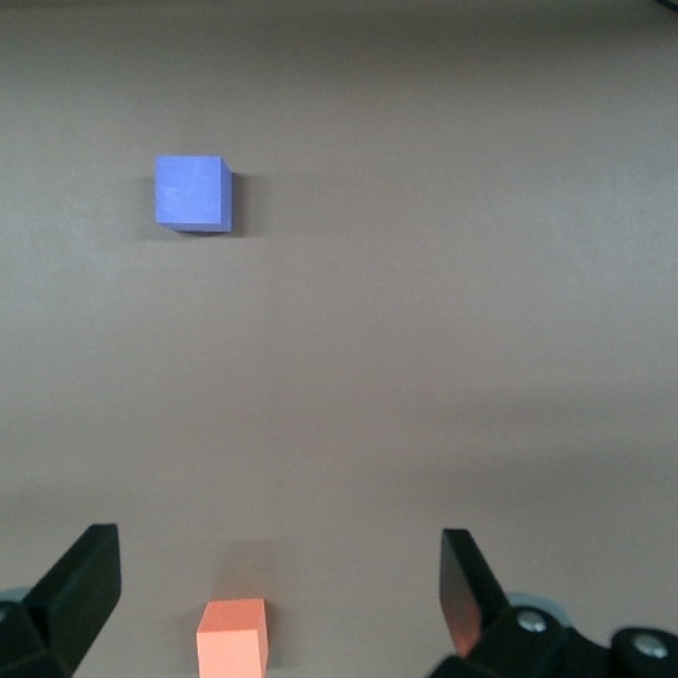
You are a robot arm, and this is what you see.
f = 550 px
> How far is it, along the gripper's heading, from the fingertips to the orange block @ x=230, y=636?
1. 160 mm
2. 695 mm
3. 77 mm
4. 334 mm
4. 334 mm
> How far is it, along the gripper's heading, from the fingertips to the blue block @ x=194, y=184?
1. 177 mm
2. 90 mm
3. 46 mm
4. 345 mm
4. 345 mm
> Which horizontal and vertical shift centers the end effector on the blue block @ x=194, y=184?
1. right: 99 mm / down: 161 mm
2. left: 99 mm / down: 161 mm
3. right: 99 mm / up: 161 mm
4. left: 99 mm / up: 161 mm
4. left: 99 mm / up: 161 mm
> Along the gripper frame's vertical axis, how far is the orange block @ x=230, y=636 from where the gripper points?
1. down: 266 mm
2. up: 266 mm
1. down: 266 mm
